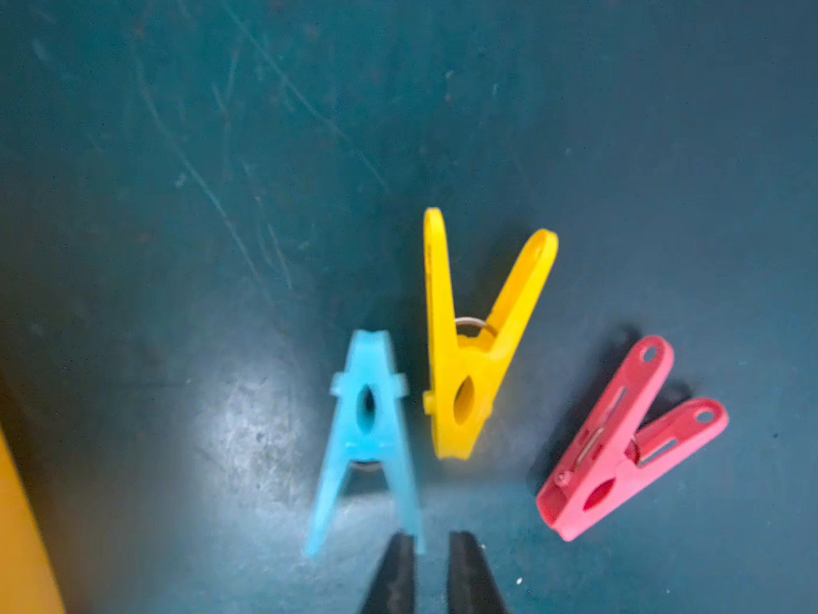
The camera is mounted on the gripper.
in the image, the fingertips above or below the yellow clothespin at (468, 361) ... below
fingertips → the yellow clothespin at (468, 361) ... 0.05 m
